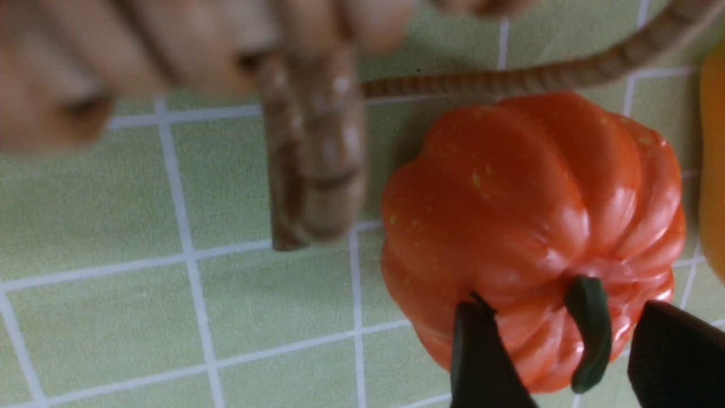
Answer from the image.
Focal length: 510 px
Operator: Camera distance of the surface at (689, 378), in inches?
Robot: 3.9
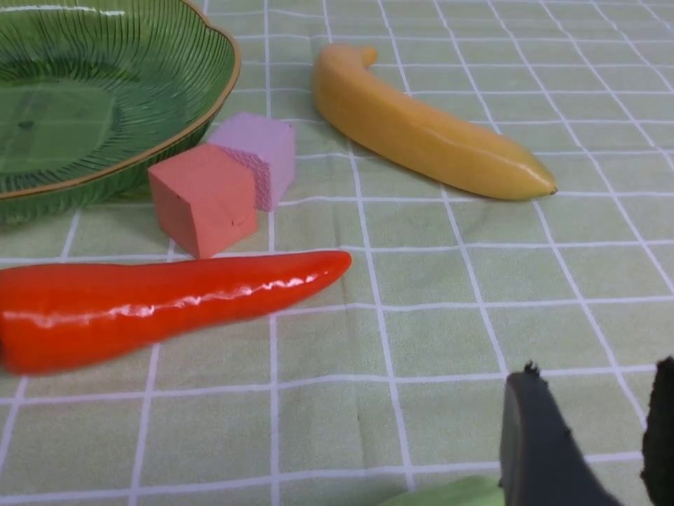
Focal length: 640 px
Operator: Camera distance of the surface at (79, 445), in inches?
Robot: 9.0
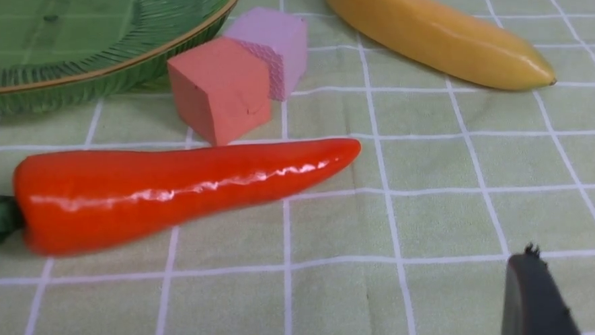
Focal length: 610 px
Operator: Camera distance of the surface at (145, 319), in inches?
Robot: 9.5
